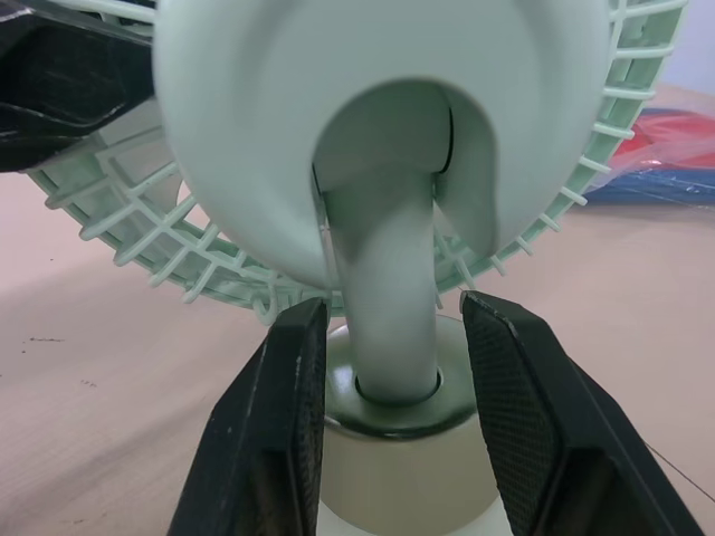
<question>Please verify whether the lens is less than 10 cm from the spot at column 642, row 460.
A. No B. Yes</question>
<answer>B</answer>
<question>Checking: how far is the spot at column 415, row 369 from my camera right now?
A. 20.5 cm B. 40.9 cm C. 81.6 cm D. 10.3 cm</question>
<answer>D</answer>
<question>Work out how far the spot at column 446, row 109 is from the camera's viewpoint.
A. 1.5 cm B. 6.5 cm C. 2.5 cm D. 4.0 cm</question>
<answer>B</answer>
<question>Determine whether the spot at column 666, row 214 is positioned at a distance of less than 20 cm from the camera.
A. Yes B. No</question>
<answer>B</answer>
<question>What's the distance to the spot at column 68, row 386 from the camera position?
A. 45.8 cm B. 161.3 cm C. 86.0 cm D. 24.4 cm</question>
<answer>D</answer>
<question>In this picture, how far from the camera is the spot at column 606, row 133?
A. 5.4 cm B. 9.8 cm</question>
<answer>B</answer>
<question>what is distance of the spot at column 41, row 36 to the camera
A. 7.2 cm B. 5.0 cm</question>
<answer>A</answer>
